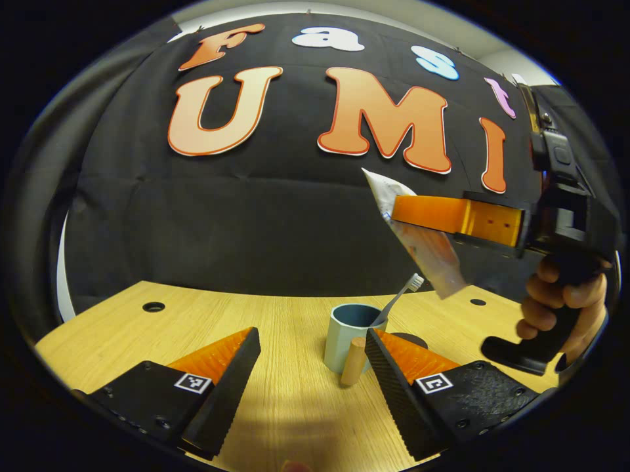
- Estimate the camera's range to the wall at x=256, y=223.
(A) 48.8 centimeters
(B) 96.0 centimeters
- A
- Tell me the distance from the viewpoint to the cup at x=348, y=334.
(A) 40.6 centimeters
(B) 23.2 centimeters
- B
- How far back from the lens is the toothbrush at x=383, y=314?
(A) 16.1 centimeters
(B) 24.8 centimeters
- B
